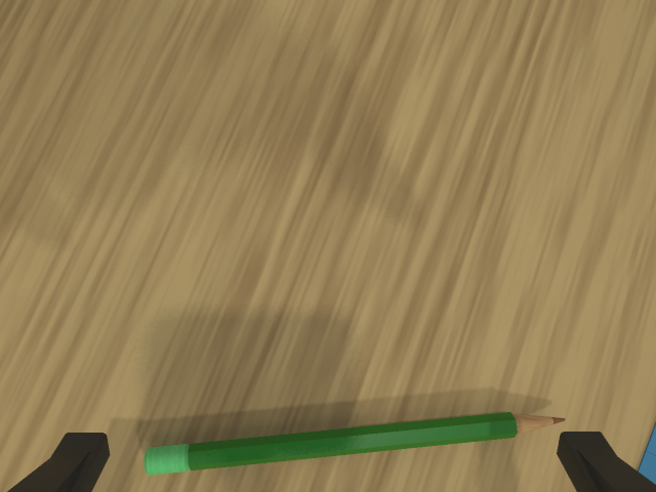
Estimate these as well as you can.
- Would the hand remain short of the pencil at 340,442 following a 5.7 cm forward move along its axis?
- No.
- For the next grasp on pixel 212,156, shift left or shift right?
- Left.
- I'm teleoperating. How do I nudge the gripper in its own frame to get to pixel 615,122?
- 10.6 cm to the right, 6.1 cm up, 10.3 cm forward.
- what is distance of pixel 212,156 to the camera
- Around 20.4 cm.
